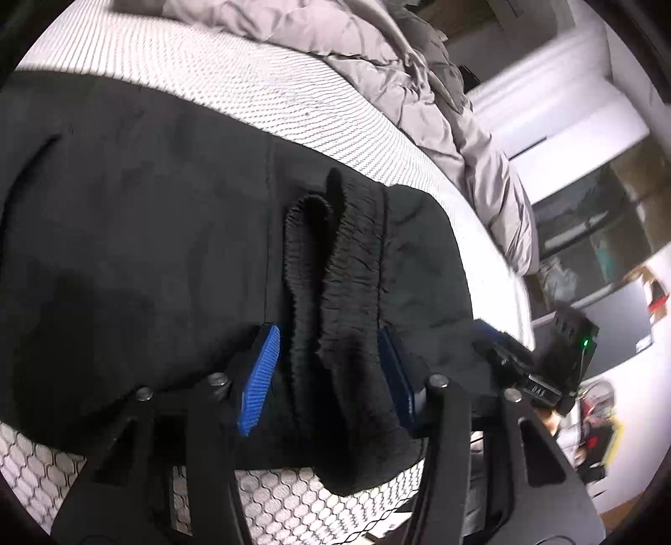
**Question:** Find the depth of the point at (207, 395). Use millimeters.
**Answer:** Close to 67 mm.

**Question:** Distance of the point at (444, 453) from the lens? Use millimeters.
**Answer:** I'd say 44 mm.

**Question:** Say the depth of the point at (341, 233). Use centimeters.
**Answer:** Close to 14.6 cm.

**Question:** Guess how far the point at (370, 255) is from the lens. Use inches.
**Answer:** The camera is 6.0 in from the point at (370, 255).

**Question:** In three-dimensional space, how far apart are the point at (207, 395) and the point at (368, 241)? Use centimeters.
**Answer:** It comes to 11.9 cm.

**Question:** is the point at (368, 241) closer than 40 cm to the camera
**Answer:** Yes

